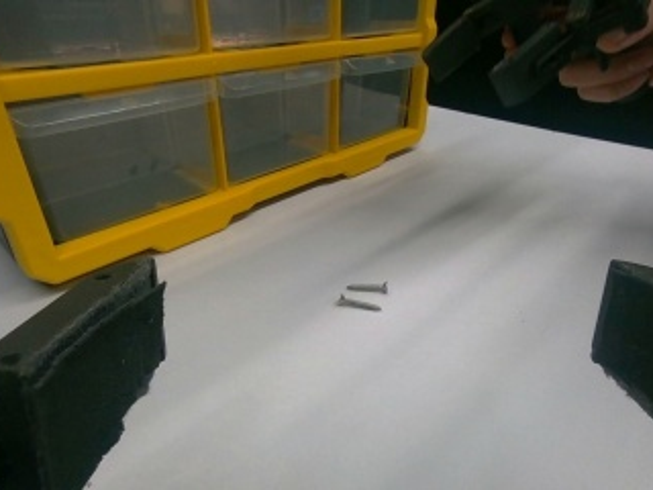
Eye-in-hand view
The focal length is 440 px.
Q1. Determine whether pixel (113, 370) is located at a distance greater than 5 cm from the camera. Return JSON.
A1. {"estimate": true}

Q2. How far from the camera would you say the screws seen at (360, 305) is? Report lengths in cm. Return JSON.
A2. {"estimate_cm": 25.5}

Q3. i need the depth for pixel (223, 186)
Report lengths in cm. Return JSON.
A3. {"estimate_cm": 32.8}

Q4. what is distance of pixel (429, 305) to the camera
Report lengths in cm. Return JSON.
A4. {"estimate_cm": 25.6}

Q5. From the camera's point of view, is pixel (186, 409) more than 30 cm away? Return JSON.
A5. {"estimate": false}

